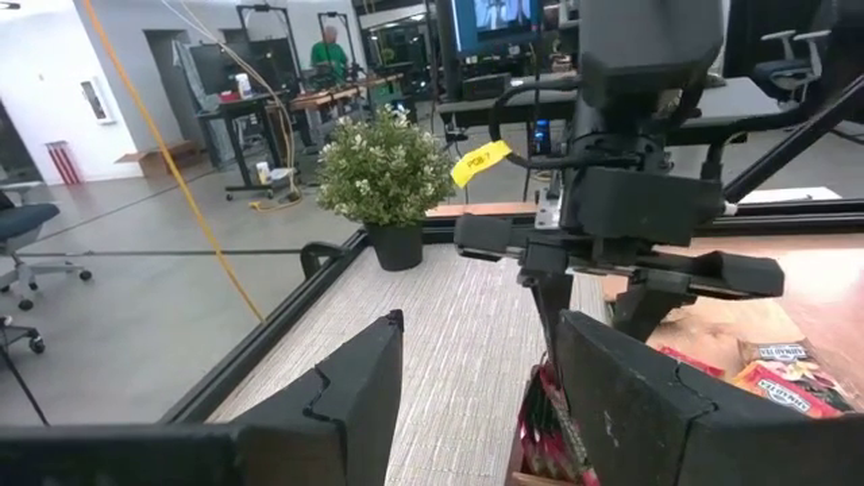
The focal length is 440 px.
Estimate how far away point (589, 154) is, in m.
0.249
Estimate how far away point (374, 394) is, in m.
0.077
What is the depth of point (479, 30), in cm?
111.7
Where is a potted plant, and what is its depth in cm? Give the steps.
Pixel: (385, 164)
Edge pixels: (351, 219), (433, 137)
Apparent size = sqrt((433 - 351)**2 + (219 - 137)**2) = 116 px
True size ~ 14.9 cm
Distance from the camera = focal length * true size / apparent size = 440 * 14.9 / 116 = 56.5 cm
